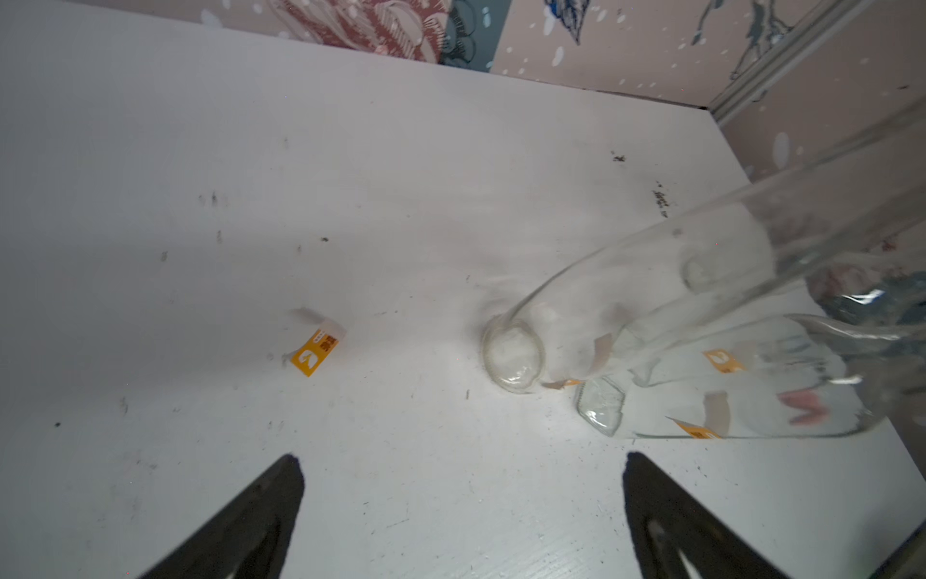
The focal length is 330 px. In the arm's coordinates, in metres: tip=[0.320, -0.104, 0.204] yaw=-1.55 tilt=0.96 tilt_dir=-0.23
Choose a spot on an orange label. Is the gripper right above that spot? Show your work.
Orange label: pixel (313, 352)
Spot straight below the gripper: (380, 457)
Offset right in the picture ~ -0.062 m
Offset up in the picture ~ 0.073 m
Picture right, in the arm's axes = (cos(yaw), sin(yaw)) = (cos(-1.55), sin(-1.55)) = (0.021, -1.000)
Picture up, in the arm's axes = (-sin(yaw), cos(yaw)) = (1.000, 0.021)
Move = offset right * picture right + offset up * picture up = -0.062 * (0.021, -1.000) + 0.073 * (1.000, 0.021) = (0.072, 0.064) m
New position = tip + move = (0.320, -0.104) + (0.072, 0.064) = (0.392, -0.040) m
Length of the move = sqrt(0.072**2 + 0.064**2) = 0.096 m
Lined up (within 0.02 m)? 0.096 >= 0.02, so no
